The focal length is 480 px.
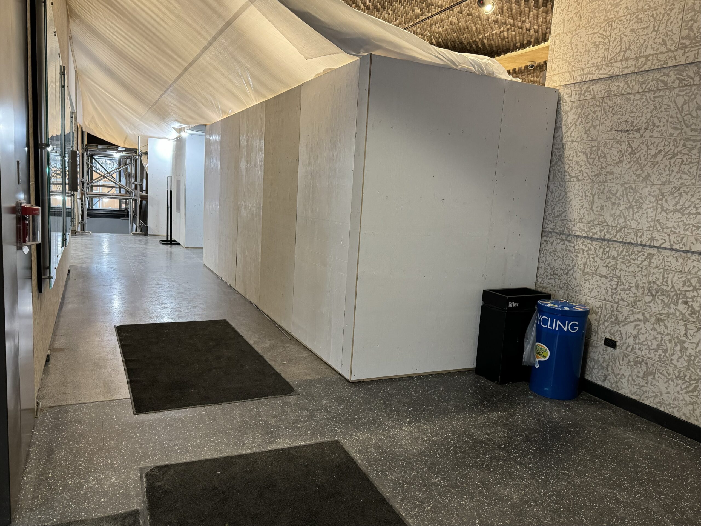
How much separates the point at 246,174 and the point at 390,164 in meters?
3.07

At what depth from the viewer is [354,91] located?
346 centimetres

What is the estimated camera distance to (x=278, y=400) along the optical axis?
327 cm

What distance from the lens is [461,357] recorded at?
3996 mm

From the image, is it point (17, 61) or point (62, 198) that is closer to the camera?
point (17, 61)

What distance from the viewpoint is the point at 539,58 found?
5.89 m

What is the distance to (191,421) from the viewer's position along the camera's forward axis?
289 cm

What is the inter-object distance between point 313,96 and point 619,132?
241 cm

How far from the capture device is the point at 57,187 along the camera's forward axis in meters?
3.70

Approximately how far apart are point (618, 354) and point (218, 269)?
18.6 feet

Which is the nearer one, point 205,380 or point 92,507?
point 92,507

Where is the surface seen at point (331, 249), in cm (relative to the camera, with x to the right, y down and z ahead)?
(-15, -10, 383)

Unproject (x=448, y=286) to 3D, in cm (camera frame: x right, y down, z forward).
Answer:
(78, 18, 385)

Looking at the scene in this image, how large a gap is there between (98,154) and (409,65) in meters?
14.6

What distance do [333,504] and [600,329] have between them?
2570 mm

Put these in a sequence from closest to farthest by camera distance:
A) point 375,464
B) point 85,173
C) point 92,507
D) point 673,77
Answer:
point 92,507, point 375,464, point 673,77, point 85,173

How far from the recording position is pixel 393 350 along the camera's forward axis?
3719 mm

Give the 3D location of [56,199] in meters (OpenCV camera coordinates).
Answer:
(-2.19, -0.47, 3.61)

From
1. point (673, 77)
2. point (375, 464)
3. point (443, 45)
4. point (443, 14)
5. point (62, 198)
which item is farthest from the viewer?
point (443, 45)

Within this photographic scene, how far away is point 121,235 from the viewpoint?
12.5m

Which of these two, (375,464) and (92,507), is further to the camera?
(375,464)

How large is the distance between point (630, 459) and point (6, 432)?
3124mm

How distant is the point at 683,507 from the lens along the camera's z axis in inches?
93.0
